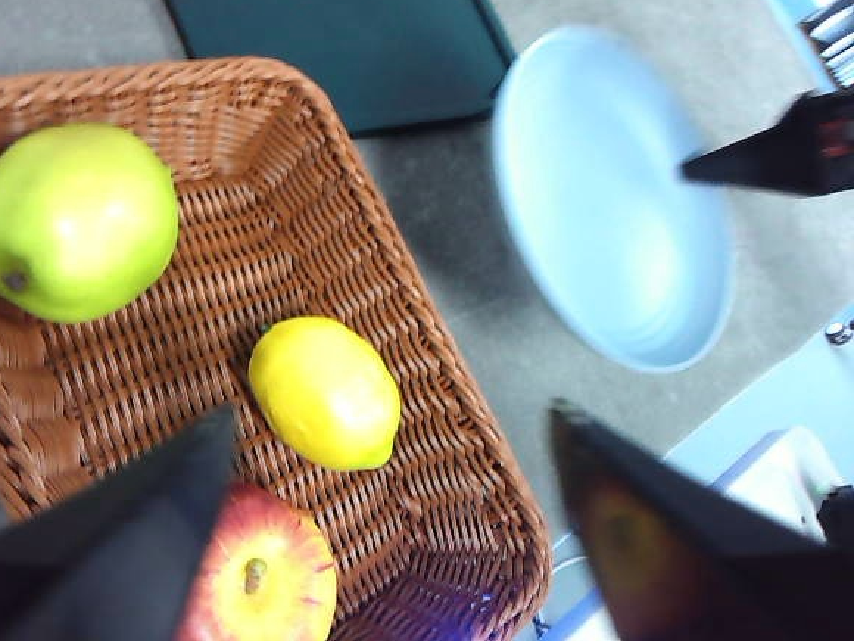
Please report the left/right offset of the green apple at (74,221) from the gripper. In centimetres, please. 11.5cm left
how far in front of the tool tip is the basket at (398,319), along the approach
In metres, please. approximately 0.191m
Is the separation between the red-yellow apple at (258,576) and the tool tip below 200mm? yes
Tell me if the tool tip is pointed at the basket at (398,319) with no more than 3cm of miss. no
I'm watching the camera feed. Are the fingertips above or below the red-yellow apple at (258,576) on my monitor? above
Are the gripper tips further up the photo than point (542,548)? yes
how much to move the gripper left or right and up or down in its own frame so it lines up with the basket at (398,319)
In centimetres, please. 0.2cm right and 5.9cm down
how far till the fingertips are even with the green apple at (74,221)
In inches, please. approximately 4.8in
